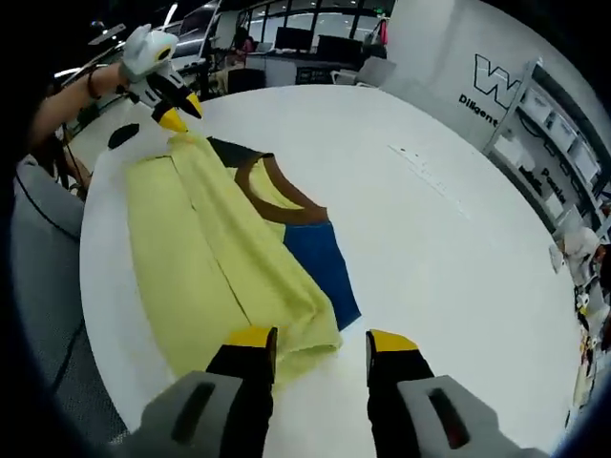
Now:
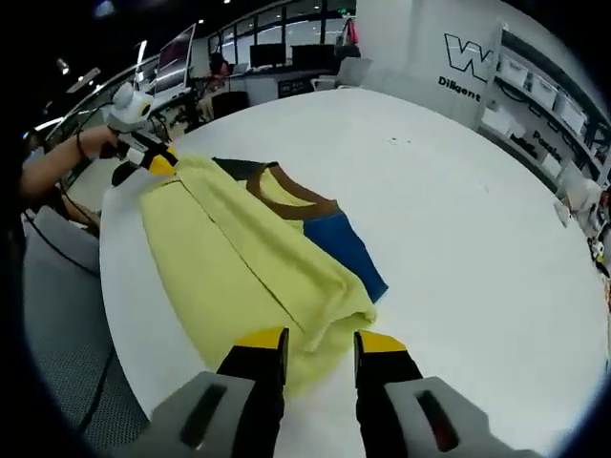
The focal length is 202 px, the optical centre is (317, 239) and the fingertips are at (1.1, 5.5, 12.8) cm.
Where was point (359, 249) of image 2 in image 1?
[339, 268]
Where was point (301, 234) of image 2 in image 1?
[280, 241]
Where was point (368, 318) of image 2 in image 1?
[333, 344]
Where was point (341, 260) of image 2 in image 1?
[316, 279]
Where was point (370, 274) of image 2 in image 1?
[345, 298]
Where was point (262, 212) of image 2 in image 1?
[244, 208]
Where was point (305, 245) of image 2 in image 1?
[282, 255]
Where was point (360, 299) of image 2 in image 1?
[327, 325]
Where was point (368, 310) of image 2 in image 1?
[332, 339]
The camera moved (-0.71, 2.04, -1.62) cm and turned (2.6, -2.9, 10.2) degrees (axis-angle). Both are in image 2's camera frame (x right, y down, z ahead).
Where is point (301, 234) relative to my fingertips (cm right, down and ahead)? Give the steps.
In image 1: (280, 241)
Lens distortion: small
Corrected for the turn = (280, 241) rotated by (-2.6, 2.9, -10.2) degrees = (292, 256)
Disparity in y = 256 - 234 = 22 px
Pixels from centre = 256 - 239 = 17 px
Depth = (focal length · move down - pixels from centre · move ahead) / disparity = (202 · 2.04 - 17 · (-1.62)) / 22 = (412.08 - (-27.54)) / 22 = 439.62 / 22 = 20.0 cm
Right of the camera = (x - centre x) · depth / focal length = (301 - 317) · 20.0 / 202 = -1.6 cm
Down from the camera = (y - centre y) · depth / focal length = (234 - 239) · 20.0 / 202 = -0.5 cm
From the fingertips = (right, down, depth) - fingertips = (-1.6, -0.5, 20.0) - (1.1, 5.5, 12.8) = (-2.7, -6.0, 7.2) cm
Between the fingers? no
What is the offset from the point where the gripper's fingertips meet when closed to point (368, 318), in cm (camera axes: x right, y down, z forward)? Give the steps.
In image 1: (333, 344)
Lens distortion: too large to triangulate
Depth ≈ 14.9 cm
Right of the camera ≈ 4.1 cm
Down from the camera ≈ 6.3 cm
From the fingertips = (right, down, depth) - fingertips = (4.1, 6.3, 14.9) - (1.1, 5.5, 12.8) = (3.0, 0.8, 2.1) cm
Between the fingers? no
